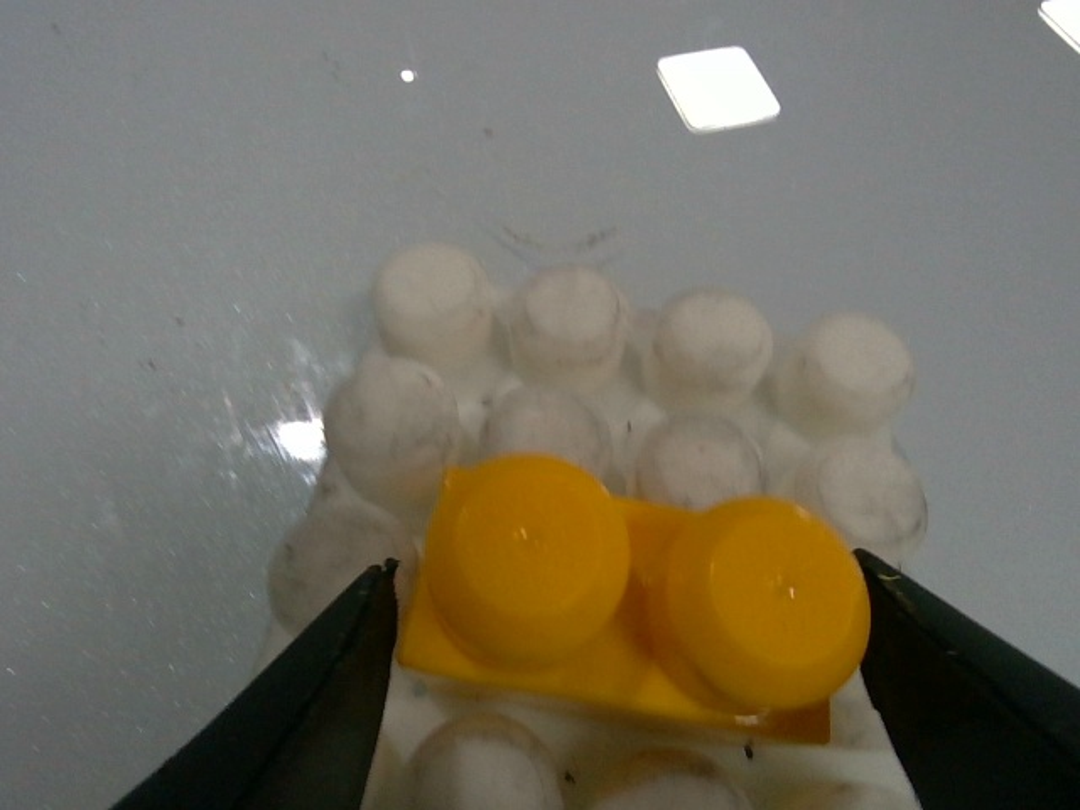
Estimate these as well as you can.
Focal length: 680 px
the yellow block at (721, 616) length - 5.4 centimeters
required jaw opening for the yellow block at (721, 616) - 2.8 centimeters
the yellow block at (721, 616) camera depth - 7.8 centimeters
